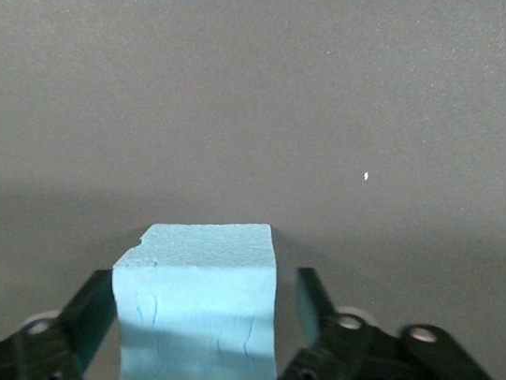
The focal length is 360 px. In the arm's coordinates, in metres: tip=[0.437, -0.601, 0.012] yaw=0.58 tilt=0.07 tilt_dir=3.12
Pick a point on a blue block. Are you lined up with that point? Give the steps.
Blue block: pixel (196, 305)
Going straight down, the gripper lands at: (206, 296)
Error right in the image ≈ 0.001 m
Error up in the image ≈ 0.011 m, ignoring height (the point only appears below the landing spot because of the viewpoint)
Image right, in the arm's axes = (cos(yaw), sin(yaw)) = (cos(0.58), sin(0.58)) = (0.836, 0.548)
Image up, in the arm's axes = (-sin(yaw), cos(yaw)) = (-0.548, 0.836)
Move = error right × image right + error up × image up = 0.001 × (0.836, 0.548) + 0.011 × (-0.548, 0.836) = (-0.005, 0.010) m
New position = tip + move = (0.437, -0.601) + (-0.005, 0.010) = (0.432, -0.591) m
Distance to move = √((-0.005)² + 0.010²) = 0.011 m
Lined up (within 0.02 m)? 0.011 < 0.02, so yes
